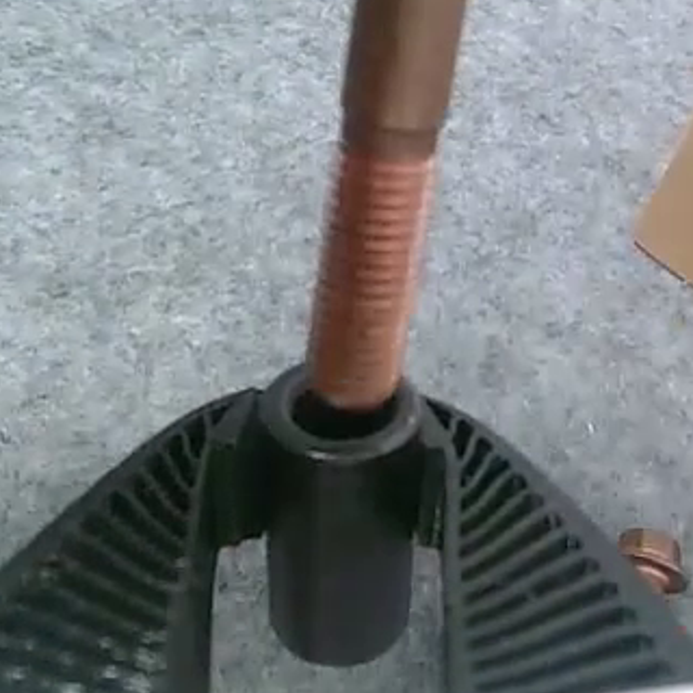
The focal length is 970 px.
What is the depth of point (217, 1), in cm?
35.6
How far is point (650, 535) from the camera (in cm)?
24.1
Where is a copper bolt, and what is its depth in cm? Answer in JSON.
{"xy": [657, 553], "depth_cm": 23.7}
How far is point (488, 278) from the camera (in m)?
0.300
